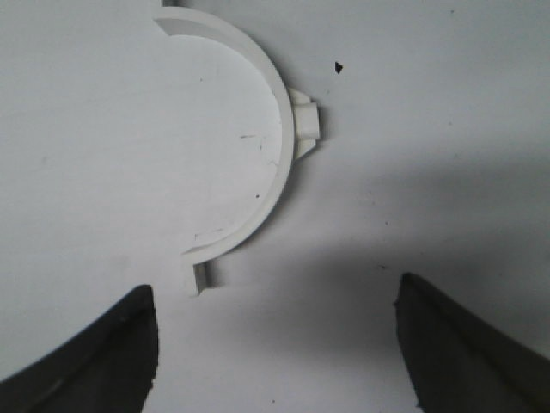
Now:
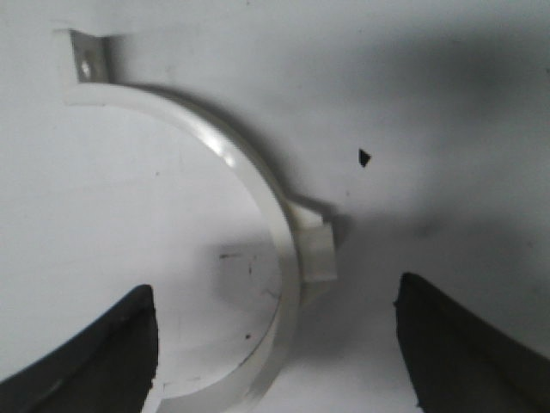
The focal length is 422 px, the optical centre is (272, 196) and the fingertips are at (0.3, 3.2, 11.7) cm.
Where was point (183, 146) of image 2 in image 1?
[221, 59]
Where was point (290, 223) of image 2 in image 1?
[289, 99]
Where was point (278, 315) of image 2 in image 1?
[278, 175]
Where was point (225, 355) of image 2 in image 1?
[241, 211]
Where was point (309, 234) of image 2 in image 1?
[301, 107]
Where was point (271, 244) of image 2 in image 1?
[276, 127]
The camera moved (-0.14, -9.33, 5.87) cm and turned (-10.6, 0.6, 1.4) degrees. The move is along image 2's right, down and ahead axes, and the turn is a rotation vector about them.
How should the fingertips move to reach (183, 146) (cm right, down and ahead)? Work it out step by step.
Same point in image 1: (221, 59)
Lens distortion: small
Without the rotation = (221, 59) rotated by (10.6, -0.6, -1.4) degrees = (207, -33)
Parallax in y = -33 - 146 = -179 px
Pixels from centre = -33 - 196 = -229 px
Depth = (focal length · move down - pixels from centre · move ahead) / parallax = (422 · (-9.33) - (-229) · 5.87) / (-179) = (-3937.26 - (-1344.23)) / (-179) = -2593.03 / (-179) = 14.5 cm
Right of the camera = (x - centre x) · depth / focal length = (183 - 272) · 14.5 / 422 = -3.1 cm
Down from the camera = (y - centre y) · depth / focal length = (146 - 196) · 14.5 / 422 = -1.7 cm
From the fingertips = (right, down, depth) - fingertips = (-3.1, -1.7, 14.5) - (0.3, 3.2, 11.7) = (-3.4, -4.9, 2.8) cm
Between the fingers? no
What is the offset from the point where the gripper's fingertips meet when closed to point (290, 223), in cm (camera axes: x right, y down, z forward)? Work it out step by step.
Same point in image 1: (289, 99)
Lens distortion: small
Without the rotation = (289, 99) rotated by (10.6, -0.6, -1.4) degrees = (282, 12)
Parallax in y = 12 - 223 = -211 px
Pixels from centre = 12 - 196 = -184 px
Depth = (focal length · move down - pixels from centre · move ahead) / parallax = (422 · (-9.33) - (-184) · 5.87) / (-211) = (-3937.26 - (-1080.08)) / (-211) = -2857.18 / (-211) = 13.5 cm
Right of the camera = (x - centre x) · depth / focal length = (290 - 272) · 13.5 / 422 = 0.6 cm
Down from the camera = (y - centre y) · depth / focal length = (223 - 196) · 13.5 / 422 = 0.9 cm
From the fingertips = (right, down, depth) - fingertips = (0.6, 0.9, 13.5) - (0.3, 3.2, 11.7) = (0.3, -2.3, 1.8) cm
Between the fingers? no
